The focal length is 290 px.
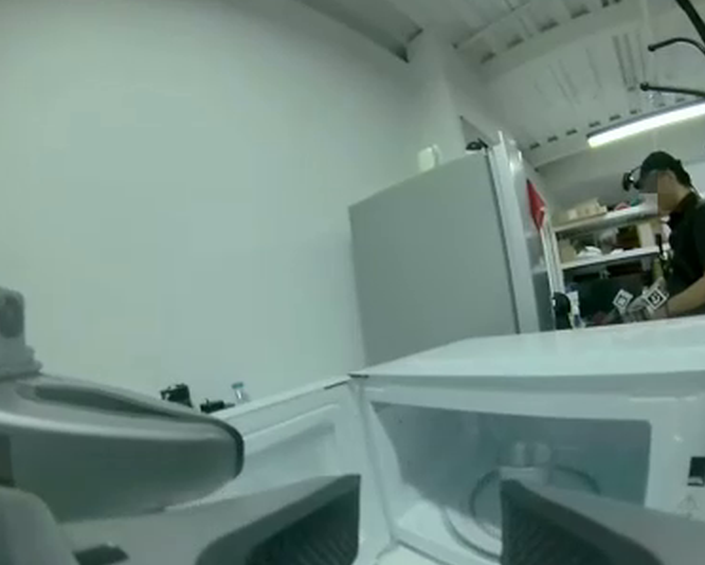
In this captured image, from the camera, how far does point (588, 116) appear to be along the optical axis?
213.0 centimetres

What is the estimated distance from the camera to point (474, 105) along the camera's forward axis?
1587mm

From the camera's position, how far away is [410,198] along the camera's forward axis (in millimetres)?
815

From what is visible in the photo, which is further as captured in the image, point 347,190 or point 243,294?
point 347,190

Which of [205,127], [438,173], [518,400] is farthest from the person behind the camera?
[205,127]

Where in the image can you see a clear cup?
(533, 473)

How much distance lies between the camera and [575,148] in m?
2.47

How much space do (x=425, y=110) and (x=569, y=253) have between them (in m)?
2.19

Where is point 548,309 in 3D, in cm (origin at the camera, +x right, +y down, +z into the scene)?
(57.3, 6.4, 71.1)

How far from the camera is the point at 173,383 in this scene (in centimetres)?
67.5

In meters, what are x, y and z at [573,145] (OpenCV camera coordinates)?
(2.278, -1.656, 2.474)

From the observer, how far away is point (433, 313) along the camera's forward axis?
75.3 centimetres

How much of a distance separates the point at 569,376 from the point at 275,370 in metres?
0.81

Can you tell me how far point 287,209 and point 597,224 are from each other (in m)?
2.98

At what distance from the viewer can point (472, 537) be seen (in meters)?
0.23

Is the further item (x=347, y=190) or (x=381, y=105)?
(x=381, y=105)

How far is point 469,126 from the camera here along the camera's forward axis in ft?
4.76

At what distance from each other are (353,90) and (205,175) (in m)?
0.84
